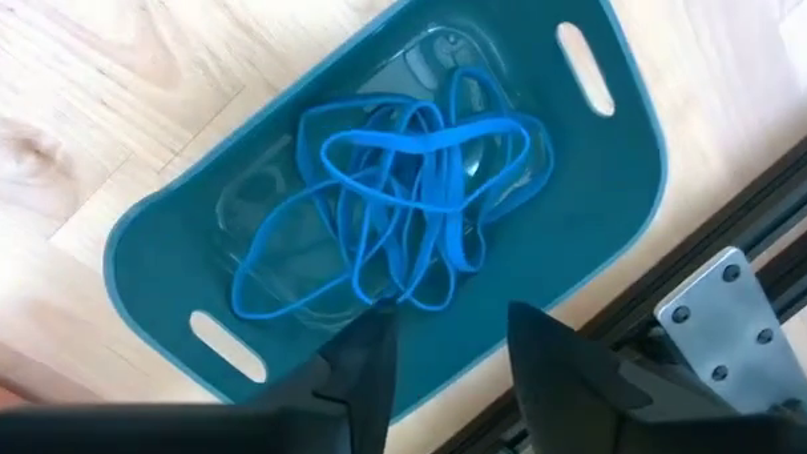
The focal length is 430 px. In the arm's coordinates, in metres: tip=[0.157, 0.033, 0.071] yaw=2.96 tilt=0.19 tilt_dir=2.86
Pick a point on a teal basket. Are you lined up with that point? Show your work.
Teal basket: pixel (176, 253)
Going straight down, the gripper lands at: (413, 228)
Gap right in the picture ≈ -0.081 m
Gap up in the picture ≈ 0.002 m
Picture right, in the arm's axes = (cos(yaw), sin(yaw)) = (cos(2.96), sin(2.96)) = (-0.984, 0.181)
Picture up, in the arm's axes = (-sin(yaw), cos(yaw)) = (-0.181, -0.984)
Move = gap right × picture right + gap up × picture up = -0.081 × (-0.984, 0.181) + 0.002 × (-0.181, -0.984) = (0.079, -0.017) m
Goal = tip + move = (0.157, 0.033) + (0.079, -0.017) = (0.236, 0.016) m
Length of the move = √(0.079² + (-0.017)²) = 0.081 m
Lined up (within 0.02 m)? 0.081 ≥ 0.02, so no
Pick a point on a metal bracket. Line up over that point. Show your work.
Metal bracket: pixel (727, 320)
Going straight down, the gripper lands at: (413, 228)
Gap right in the picture ≈ 0.162 m
Gap up in the picture ≈ -0.059 m
Picture right, in the arm's axes = (cos(yaw), sin(yaw)) = (cos(2.96), sin(2.96)) = (-0.984, 0.181)
Picture up, in the arm's axes = (-sin(yaw), cos(yaw)) = (-0.181, -0.984)
Move = gap right × picture right + gap up × picture up = 0.162 × (-0.984, 0.181) + (-0.059) × (-0.181, -0.984) = (-0.149, 0.087) m
Goal = tip + move = (0.157, 0.033) + (-0.149, 0.087) = (0.008, 0.120) m
Length of the move = √((-0.149)² + 0.087²) = 0.173 m
Lined up already (within 0.02 m)? 0.173 ≥ 0.02, so no
